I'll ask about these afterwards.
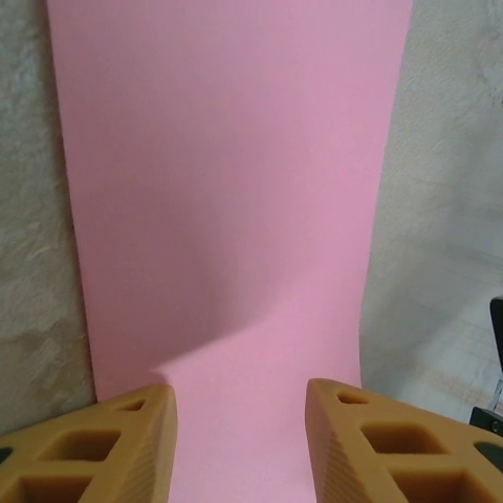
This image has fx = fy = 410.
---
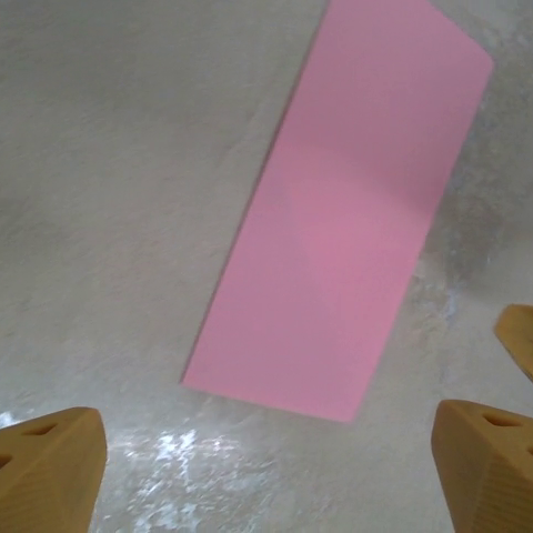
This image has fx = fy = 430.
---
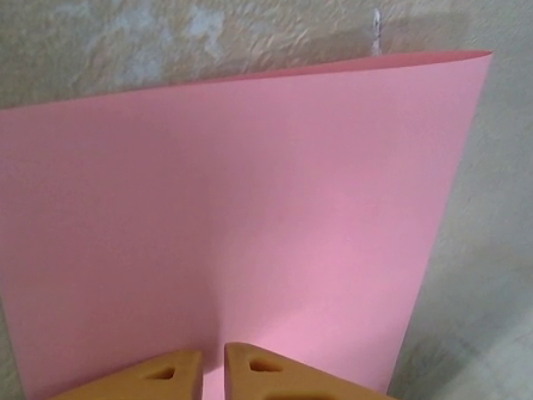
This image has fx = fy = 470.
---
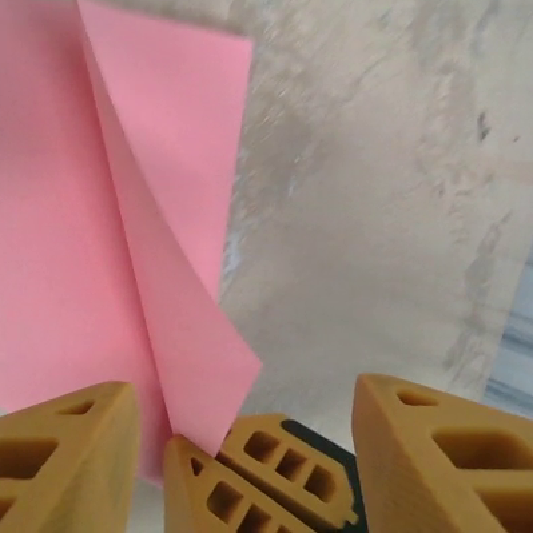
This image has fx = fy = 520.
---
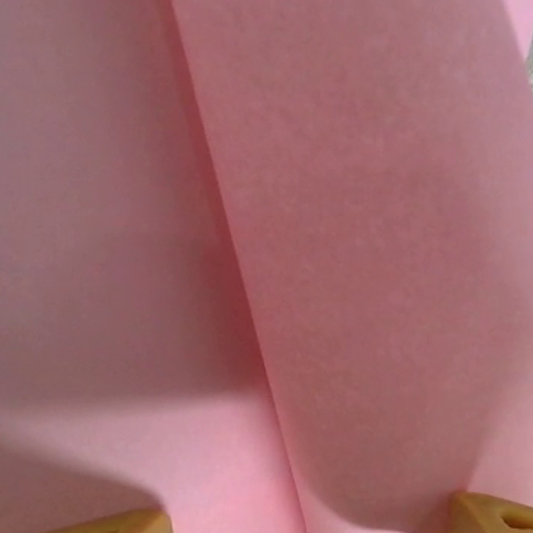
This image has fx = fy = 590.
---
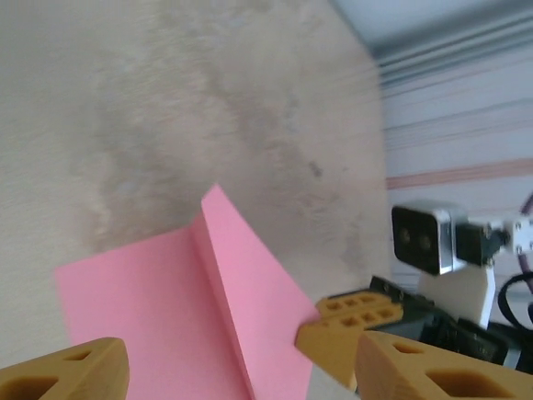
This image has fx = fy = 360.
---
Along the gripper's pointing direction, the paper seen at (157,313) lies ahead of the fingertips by 11.2 centimetres.
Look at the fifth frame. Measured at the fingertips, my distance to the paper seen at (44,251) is 5.7 centimetres.
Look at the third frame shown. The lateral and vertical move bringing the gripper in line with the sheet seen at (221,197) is 0.2 centimetres to the right and 3.6 centimetres up.
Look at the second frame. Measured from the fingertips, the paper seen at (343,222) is 12.6 centimetres away.
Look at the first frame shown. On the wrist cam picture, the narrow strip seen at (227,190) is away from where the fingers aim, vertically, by 4.4 centimetres up.
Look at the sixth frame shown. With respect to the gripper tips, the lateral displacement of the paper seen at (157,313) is 5.2 centimetres to the left.
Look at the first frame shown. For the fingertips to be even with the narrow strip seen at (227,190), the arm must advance 1.7 centimetres.
